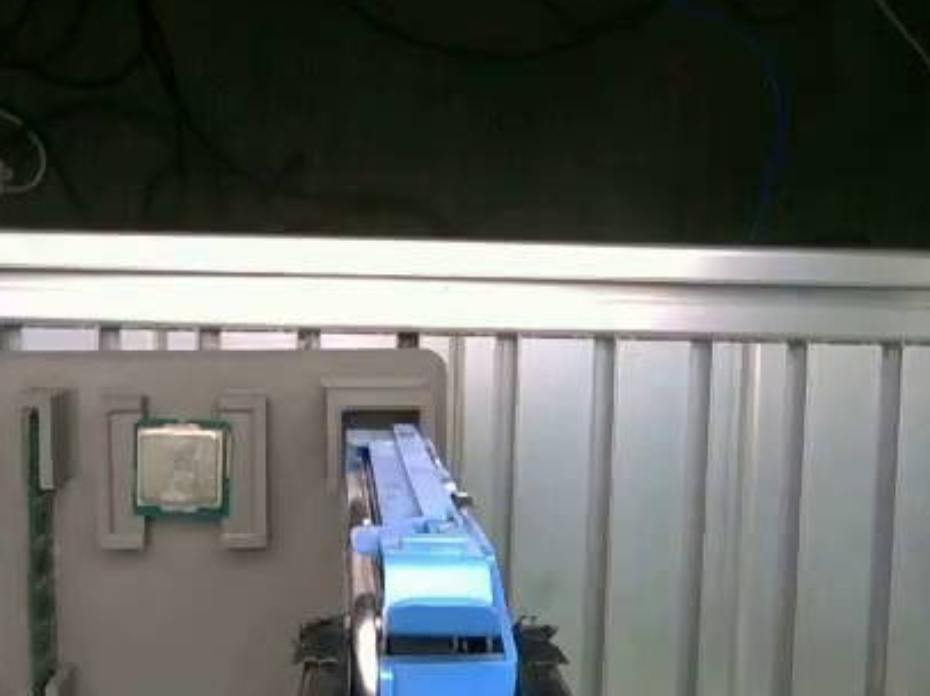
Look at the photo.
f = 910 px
If a depth image from this camera shows near things brighter, would the disk appear brighter than the processor chip at column 179, row 468? Answer: yes
If the processor chip at column 179, row 468 were moved slightly rightward in the frame, would it get farther from the disk in the image? Answer: no
Moving straight at a fixed speed, which of the processor chip at column 179, row 468 or the disk would take the camera more seconds to touch? Answer: the processor chip
If I poke the right side of the disk, as seen in the image, does it move closer to the processor chip at column 179, row 468? Answer: yes
